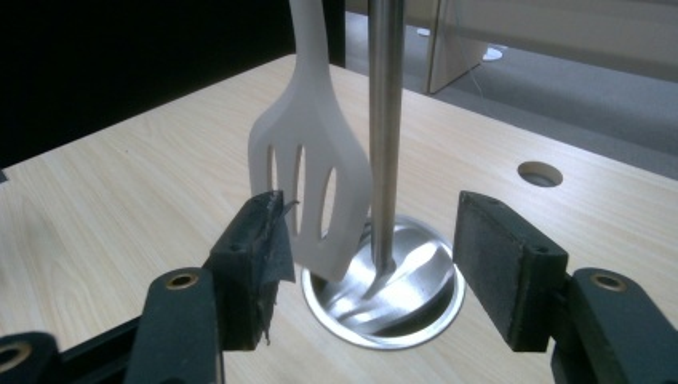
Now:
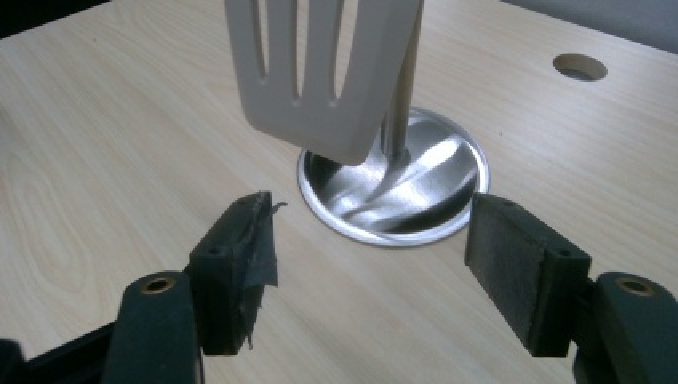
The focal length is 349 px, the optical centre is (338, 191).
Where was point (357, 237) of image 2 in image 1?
[353, 340]
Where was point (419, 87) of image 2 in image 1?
[405, 195]
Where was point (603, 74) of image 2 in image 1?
[560, 180]
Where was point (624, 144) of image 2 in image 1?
[579, 247]
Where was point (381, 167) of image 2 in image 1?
[371, 271]
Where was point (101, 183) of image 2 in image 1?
[131, 289]
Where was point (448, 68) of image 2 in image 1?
[429, 176]
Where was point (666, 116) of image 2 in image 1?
[612, 220]
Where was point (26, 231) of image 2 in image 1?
[65, 336]
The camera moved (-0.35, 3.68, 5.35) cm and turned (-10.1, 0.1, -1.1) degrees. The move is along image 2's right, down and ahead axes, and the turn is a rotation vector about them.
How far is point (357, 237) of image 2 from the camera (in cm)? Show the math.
In image 1: (353, 340)
Lens distortion: small
Without the rotation = (353, 340) rotated by (10.1, -0.1, 1.1) degrees = (349, 272)
Disparity in y = 272 − 237 = 35 px
Pixels from centre = 272 − 191 = 81 px
Depth = (focal length × move down − pixels from centre × move ahead) / disparity = (349 × 3.68 − 81 × 5.35) / 35 = (1284.32 − 433.35) / 35 = 850.97 / 35 = 24.3 cm
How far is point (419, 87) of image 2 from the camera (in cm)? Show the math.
In image 1: (405, 195)
Lens distortion: small
Without the rotation = (405, 195) rotated by (10.1, -0.1, 1.1) degrees = (406, 134)
Disparity in y = 134 − 87 = 47 px
Pixels from centre = 134 − 191 = -57 px
Depth = (focal length × move down − pixels from centre × move ahead) / disparity = (349 × 3.68 − (-57) × 5.35) / 47 = (1284.32 − (-304.95)) / 47 = 1589.27 / 47 = 33.8 cm
